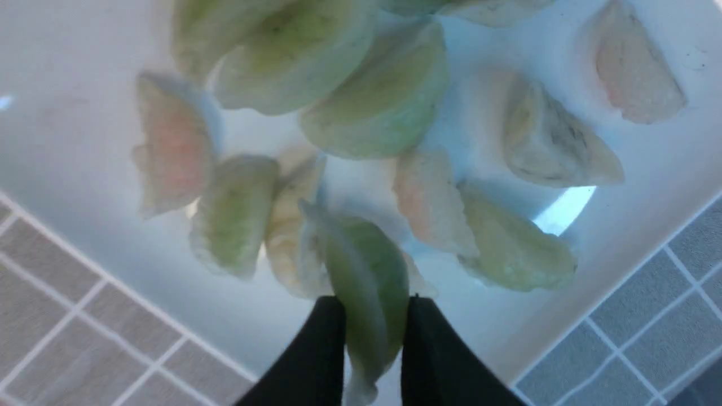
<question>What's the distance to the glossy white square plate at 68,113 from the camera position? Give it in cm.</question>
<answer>17.0cm</answer>
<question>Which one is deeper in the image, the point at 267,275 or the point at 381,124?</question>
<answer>The point at 267,275</answer>
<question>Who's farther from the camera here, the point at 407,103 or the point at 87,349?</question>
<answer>The point at 87,349</answer>
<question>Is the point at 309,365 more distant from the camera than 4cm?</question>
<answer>Yes</answer>
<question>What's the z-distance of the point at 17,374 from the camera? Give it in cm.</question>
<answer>19.7cm</answer>
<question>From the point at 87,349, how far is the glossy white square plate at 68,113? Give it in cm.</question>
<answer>9.2cm</answer>
